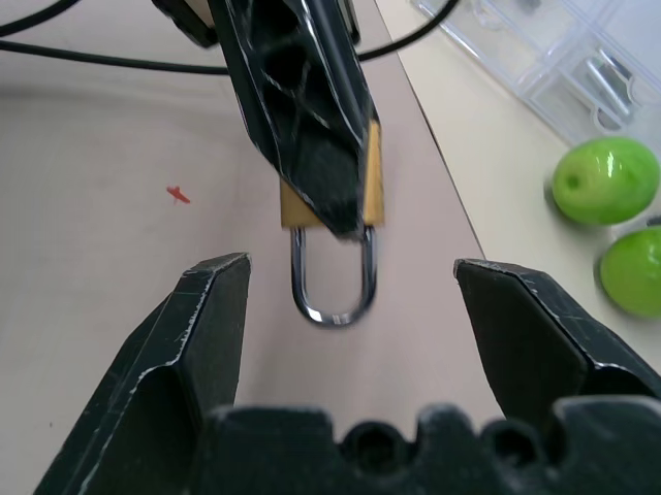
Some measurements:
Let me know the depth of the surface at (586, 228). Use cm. 35.8 cm
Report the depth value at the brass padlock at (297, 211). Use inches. 3.7 in
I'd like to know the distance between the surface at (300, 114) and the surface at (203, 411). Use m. 0.060 m
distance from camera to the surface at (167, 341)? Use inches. 2.4 in
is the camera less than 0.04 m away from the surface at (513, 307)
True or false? false
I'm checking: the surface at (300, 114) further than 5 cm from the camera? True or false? true
